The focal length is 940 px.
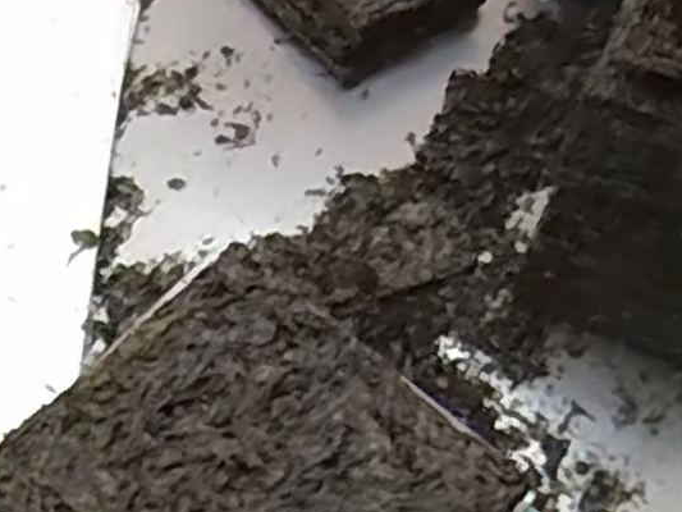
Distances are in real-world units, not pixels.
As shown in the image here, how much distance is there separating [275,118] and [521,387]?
0.32 meters

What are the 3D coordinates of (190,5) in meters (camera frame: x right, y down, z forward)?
(-0.149, -0.246, 0.904)

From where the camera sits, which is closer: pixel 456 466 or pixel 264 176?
pixel 456 466

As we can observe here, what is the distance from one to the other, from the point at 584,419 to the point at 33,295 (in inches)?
17.04

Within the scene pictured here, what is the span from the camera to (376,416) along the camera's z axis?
0.48 m

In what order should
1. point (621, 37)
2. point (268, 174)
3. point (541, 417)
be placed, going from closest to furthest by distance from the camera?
point (621, 37) → point (541, 417) → point (268, 174)

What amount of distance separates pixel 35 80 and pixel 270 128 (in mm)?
217

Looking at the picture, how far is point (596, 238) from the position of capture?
66.8 centimetres

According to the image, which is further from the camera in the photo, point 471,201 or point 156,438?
point 471,201

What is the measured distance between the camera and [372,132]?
0.85 m

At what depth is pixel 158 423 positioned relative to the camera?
18.43 inches

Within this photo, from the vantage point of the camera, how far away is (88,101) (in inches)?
32.26

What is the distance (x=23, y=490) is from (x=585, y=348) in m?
0.47

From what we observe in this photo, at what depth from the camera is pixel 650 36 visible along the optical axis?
1.835ft

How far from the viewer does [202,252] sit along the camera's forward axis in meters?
0.78

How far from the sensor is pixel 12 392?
687 millimetres

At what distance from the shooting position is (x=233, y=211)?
80.3 cm

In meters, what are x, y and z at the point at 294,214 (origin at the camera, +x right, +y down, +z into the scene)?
(-0.040, -0.036, 0.807)

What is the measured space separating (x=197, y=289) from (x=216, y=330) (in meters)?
0.03

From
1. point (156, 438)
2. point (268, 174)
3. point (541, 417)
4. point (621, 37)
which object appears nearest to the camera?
point (156, 438)

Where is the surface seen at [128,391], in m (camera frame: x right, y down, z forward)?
(-0.107, 0.067, 0.474)

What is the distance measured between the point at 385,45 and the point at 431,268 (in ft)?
0.78
